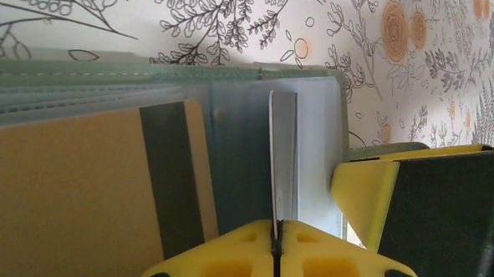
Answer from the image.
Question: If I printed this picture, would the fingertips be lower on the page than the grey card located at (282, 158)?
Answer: Yes.

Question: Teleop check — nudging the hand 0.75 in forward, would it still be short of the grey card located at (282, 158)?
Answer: yes

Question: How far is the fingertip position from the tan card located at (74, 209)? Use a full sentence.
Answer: Distance from the claw tips to the tan card located at (74, 209) is estimated at 5.2 cm.

